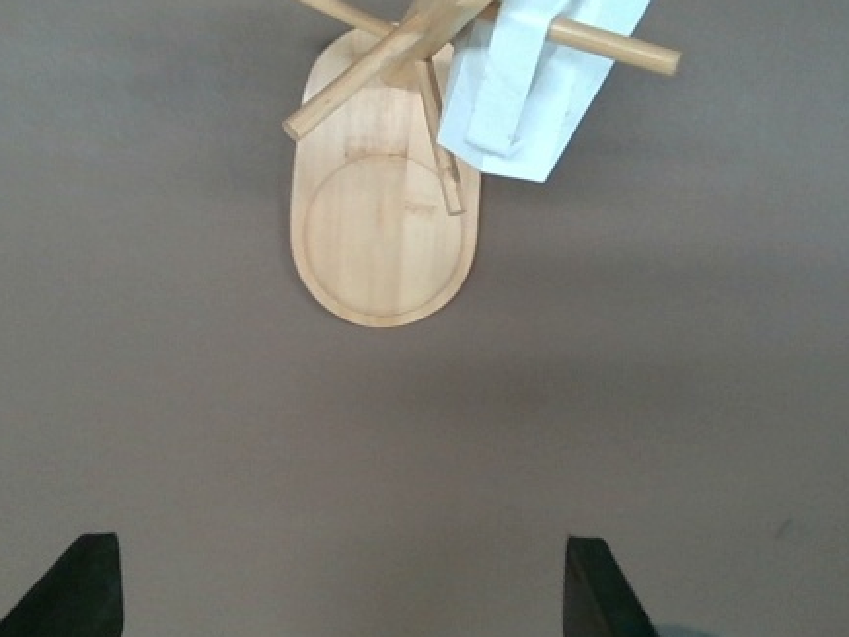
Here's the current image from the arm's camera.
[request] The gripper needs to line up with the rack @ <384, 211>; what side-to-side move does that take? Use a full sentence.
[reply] The left/right gap between the gripper fingers and the rack @ <384, 211> measures 0.6 centimetres right.
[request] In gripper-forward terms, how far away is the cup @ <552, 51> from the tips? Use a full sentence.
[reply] Moving straight along its axis, the tool tip reaches the level of the cup @ <552, 51> after 15.9 centimetres.
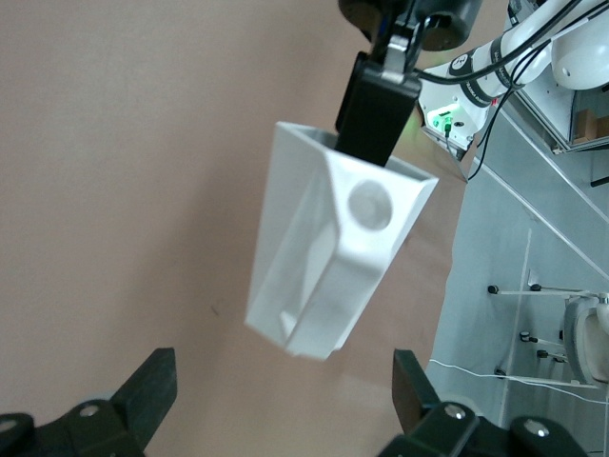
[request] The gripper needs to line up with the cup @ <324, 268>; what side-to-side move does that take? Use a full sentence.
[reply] The left/right gap between the gripper fingers and the cup @ <324, 268> measures 2.0 centimetres right.
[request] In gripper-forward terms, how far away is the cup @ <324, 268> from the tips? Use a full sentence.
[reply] Moving straight along its axis, the tool tip reaches the level of the cup @ <324, 268> after 6.6 centimetres.
